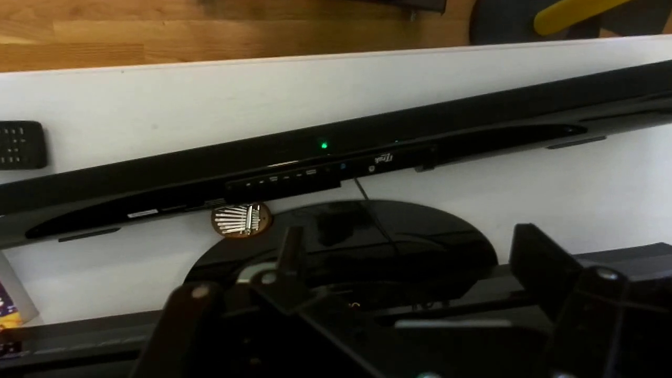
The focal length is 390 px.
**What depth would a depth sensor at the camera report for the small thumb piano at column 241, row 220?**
~448 millimeters

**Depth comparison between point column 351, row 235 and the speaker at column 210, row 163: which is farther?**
Point column 351, row 235

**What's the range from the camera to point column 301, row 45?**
~1048 millimeters

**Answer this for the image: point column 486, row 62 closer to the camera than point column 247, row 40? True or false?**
True

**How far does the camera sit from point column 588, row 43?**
~454 millimeters

